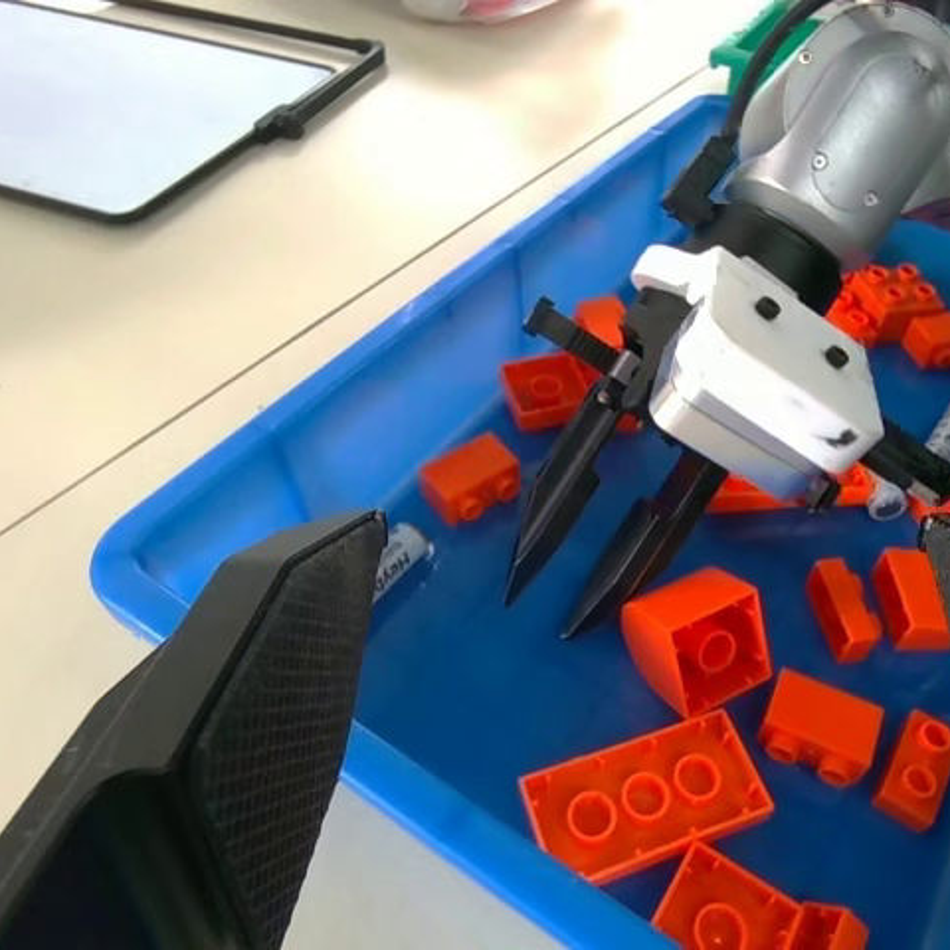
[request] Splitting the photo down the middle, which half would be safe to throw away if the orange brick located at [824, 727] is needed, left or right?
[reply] Left.
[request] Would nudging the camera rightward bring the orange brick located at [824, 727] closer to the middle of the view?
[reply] Yes.
